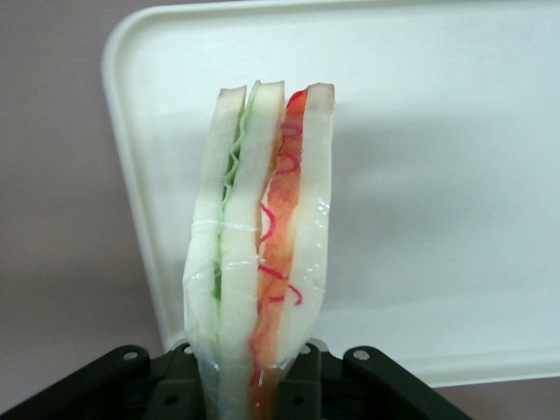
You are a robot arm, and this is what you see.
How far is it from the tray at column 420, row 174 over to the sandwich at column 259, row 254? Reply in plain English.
Straight-line distance, the tray at column 420, row 174 to the sandwich at column 259, row 254: 15.1 centimetres.
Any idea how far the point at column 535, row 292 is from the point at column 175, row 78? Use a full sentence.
From the point at column 535, row 292 to the point at column 175, row 78 it is 28.9 centimetres.
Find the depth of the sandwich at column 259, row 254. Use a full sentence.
The distance between the camera and the sandwich at column 259, row 254 comes out to 10.5 centimetres.
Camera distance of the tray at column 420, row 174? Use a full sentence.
The camera is separated from the tray at column 420, row 174 by 21.6 centimetres.
